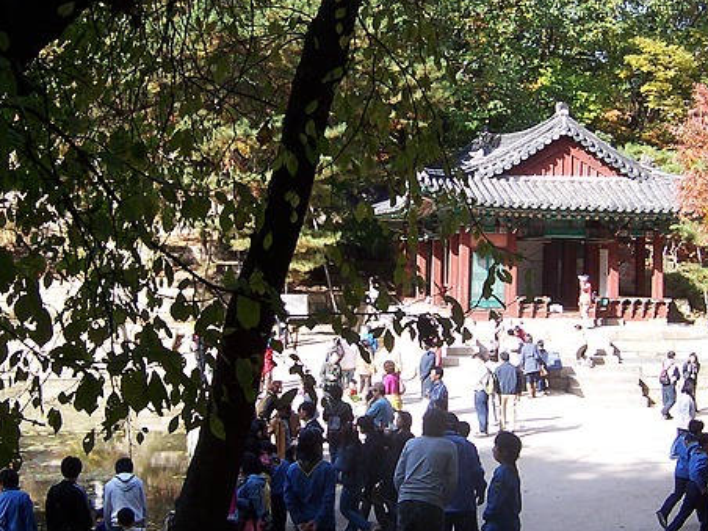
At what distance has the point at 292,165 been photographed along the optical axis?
15.5ft

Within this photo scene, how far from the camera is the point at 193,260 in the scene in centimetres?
3002

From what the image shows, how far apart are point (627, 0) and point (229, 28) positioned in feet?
113

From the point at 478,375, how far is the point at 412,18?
21296 mm

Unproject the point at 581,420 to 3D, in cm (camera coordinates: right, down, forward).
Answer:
(466, 318, 2211)

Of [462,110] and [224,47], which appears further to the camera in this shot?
[462,110]

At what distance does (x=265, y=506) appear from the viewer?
34.6 feet

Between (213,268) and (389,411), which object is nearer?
(389,411)

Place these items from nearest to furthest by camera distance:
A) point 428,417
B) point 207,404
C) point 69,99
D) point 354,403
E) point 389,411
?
point 207,404
point 69,99
point 428,417
point 389,411
point 354,403

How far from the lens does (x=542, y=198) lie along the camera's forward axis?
34.1 m

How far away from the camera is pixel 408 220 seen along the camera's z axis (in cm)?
516

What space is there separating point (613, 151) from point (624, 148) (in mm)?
4846

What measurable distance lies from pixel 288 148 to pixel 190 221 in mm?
930

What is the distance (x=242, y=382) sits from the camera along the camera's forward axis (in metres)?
4.11

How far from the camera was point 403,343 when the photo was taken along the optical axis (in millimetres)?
28952

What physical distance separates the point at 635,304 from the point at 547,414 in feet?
41.9

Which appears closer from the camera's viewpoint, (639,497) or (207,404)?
(207,404)

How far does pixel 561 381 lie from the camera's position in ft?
86.2

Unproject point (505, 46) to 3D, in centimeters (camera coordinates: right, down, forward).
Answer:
(508, -738, 3640)

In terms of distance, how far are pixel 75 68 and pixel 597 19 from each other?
34.7m

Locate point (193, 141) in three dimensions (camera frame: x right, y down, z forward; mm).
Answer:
(-776, -603, 5403)

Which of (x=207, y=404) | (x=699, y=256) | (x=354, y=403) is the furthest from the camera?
(x=699, y=256)

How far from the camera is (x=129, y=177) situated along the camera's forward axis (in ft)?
15.1
